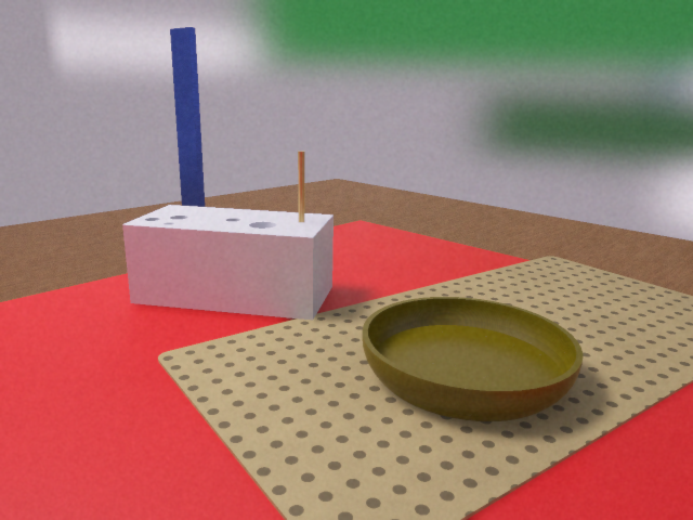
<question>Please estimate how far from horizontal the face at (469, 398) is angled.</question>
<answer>Around 83 degrees</answer>
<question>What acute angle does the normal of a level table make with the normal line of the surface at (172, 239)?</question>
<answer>Around 90 degrees</answer>
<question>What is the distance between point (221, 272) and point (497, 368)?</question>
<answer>Around 9.4 inches</answer>
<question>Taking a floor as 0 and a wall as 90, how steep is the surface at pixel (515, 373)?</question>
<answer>Around 0 degrees</answer>
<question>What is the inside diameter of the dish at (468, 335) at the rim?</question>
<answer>Around 5.5 inches</answer>
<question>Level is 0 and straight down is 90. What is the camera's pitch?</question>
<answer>Around 17 degrees</answer>
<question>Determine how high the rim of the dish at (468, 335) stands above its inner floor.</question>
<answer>Around 0.8 inches</answer>
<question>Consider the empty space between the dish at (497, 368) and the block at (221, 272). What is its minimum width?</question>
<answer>Around 2.6 inches</answer>
